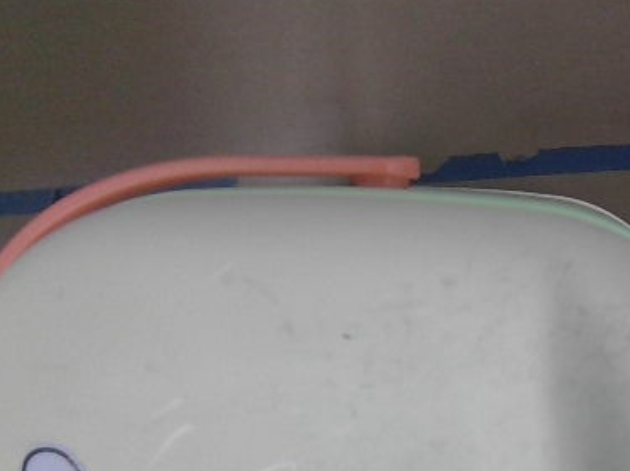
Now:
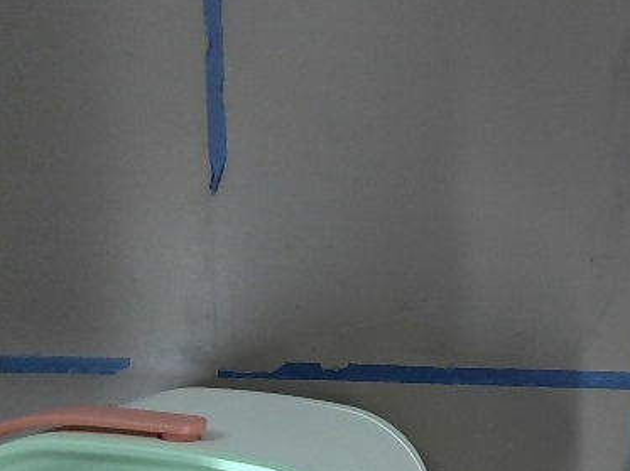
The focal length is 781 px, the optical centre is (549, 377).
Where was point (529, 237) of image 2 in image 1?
out of view
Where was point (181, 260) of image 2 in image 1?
[292, 20]
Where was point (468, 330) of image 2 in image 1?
out of view
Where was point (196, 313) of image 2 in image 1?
[320, 97]
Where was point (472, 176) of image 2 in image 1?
out of view
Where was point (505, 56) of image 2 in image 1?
out of view
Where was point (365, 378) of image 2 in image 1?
[563, 170]
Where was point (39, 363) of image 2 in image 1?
hidden
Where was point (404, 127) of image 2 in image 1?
out of view
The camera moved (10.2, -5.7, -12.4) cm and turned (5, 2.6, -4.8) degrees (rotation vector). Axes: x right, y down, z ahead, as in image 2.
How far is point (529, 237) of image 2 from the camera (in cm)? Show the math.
Match in image 1: out of view, so can't triangulate
Estimated depth ~ 42.9 cm
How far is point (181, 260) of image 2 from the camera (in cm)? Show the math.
Match in image 1: (292, 20)
Lens distortion: small
With the camera's turn undone = (292, 20) rotated by (-5, -2.6, 4.8) degrees = (290, 74)
Shift in y = 74 - 260 = -186 px
Pixels from centre = 74 - 377 = -303 px
Depth = (focal length * move down - pixels from centre * move ahead) / shift = (781 * (-5.7) - (-303) * (-12.4)) / (-186) = (-4451.7 - 3757.2) / (-186) = -8208.9 / (-186) = 44.1 cm
